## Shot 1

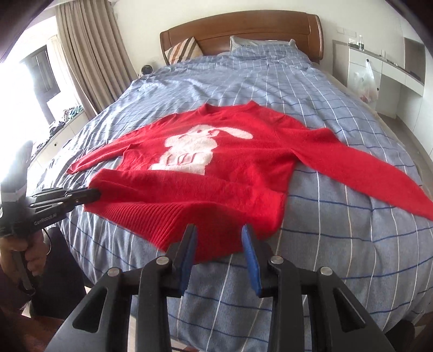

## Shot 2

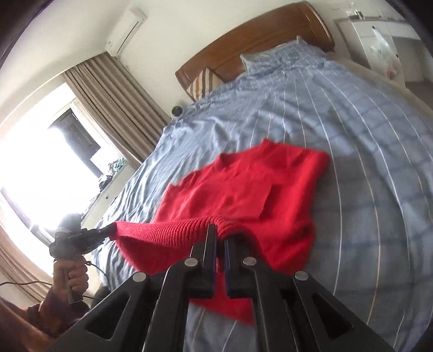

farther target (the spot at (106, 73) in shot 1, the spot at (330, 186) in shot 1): the spot at (106, 73) in shot 1
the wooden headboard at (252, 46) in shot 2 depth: 115.8 cm
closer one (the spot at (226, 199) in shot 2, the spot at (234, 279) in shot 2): the spot at (234, 279) in shot 2
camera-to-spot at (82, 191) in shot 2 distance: 208.0 cm
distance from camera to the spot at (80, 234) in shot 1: 25.7 cm
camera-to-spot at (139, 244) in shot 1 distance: 20.9 cm
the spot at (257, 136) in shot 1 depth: 29.6 cm
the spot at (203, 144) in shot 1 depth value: 31.4 cm
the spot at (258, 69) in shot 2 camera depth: 109.2 cm
